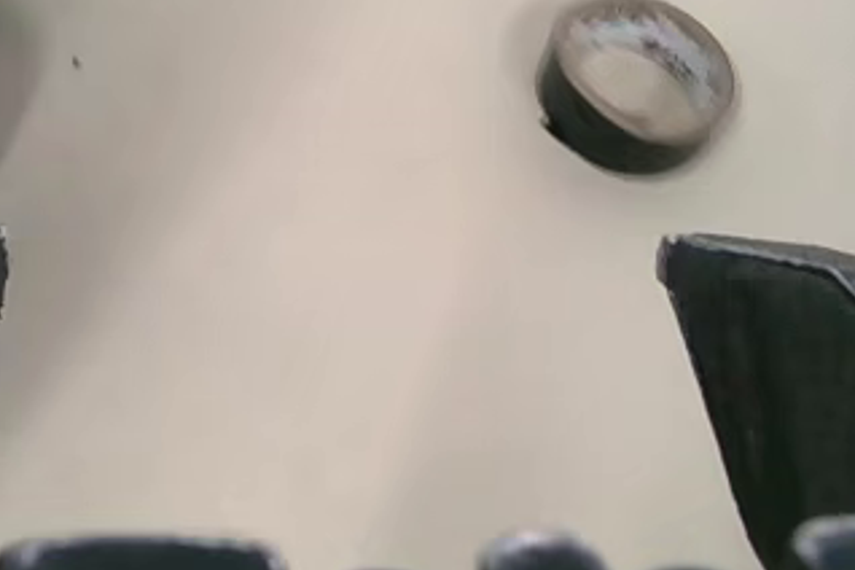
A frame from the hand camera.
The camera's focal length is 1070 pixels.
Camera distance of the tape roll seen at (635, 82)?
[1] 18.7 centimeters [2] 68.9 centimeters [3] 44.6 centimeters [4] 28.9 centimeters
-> [4]
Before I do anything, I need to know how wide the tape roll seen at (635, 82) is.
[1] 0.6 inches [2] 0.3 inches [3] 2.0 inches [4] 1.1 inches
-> [3]
